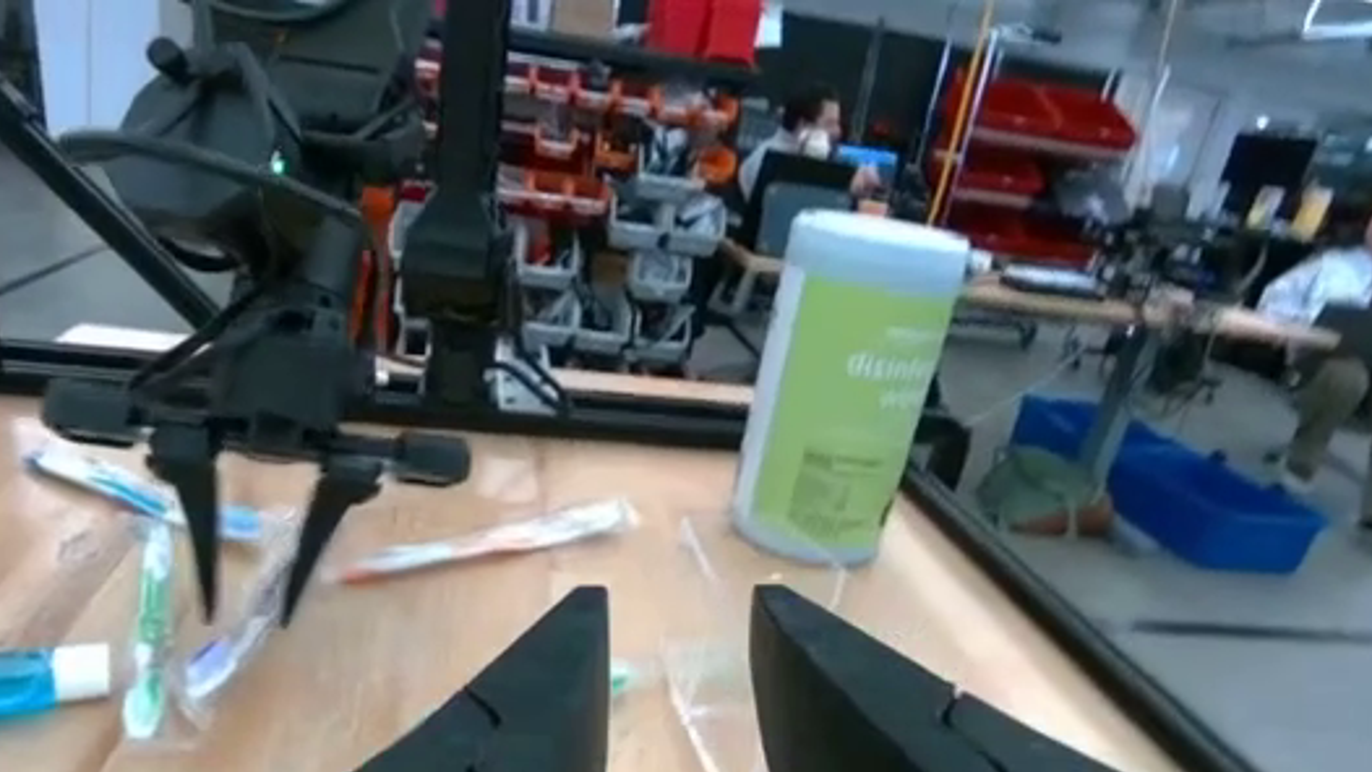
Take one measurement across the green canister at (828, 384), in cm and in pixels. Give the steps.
Physical size ≈ 10.1 cm
Edge pixels: (760, 369), (921, 405)
Apparent size = √((921 - 760)² + (405 - 369)²) = 165 px
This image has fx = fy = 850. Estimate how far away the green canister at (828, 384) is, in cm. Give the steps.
Depth = focal length · physical size / apparent size = 850 · 10.1 / 165 = 52.0 cm
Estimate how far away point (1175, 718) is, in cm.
42.4
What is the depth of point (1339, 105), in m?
4.23
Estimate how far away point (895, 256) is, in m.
0.48
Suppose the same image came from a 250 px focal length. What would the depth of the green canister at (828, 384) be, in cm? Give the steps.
Depth = focal length · physical size / apparent size = 250 · 10.1 / 165 = 15.3 cm
